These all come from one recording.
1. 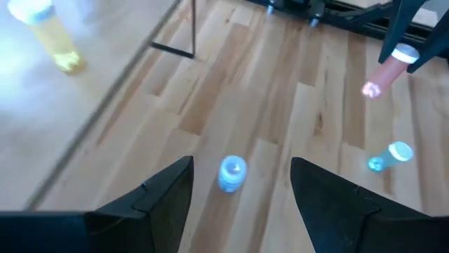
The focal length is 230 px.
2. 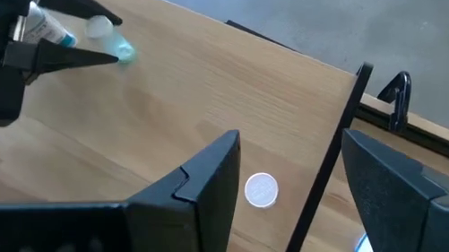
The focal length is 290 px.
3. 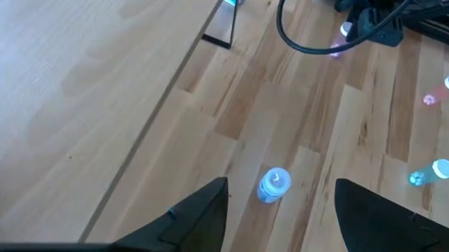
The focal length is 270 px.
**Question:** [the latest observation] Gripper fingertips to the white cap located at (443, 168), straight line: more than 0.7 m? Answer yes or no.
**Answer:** no

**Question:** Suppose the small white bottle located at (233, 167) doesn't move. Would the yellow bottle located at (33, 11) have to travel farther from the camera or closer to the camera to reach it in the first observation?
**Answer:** farther

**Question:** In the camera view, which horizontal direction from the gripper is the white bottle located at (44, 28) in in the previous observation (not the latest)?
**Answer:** left

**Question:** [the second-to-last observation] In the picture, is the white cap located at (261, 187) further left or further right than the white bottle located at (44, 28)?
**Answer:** right

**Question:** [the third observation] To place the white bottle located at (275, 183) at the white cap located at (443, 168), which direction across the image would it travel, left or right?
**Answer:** right

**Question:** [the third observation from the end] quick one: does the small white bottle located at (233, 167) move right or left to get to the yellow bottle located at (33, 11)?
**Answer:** left

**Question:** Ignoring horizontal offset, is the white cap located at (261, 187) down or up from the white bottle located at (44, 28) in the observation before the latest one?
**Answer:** down

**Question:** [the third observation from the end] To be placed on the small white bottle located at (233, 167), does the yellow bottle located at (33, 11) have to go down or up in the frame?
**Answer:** down

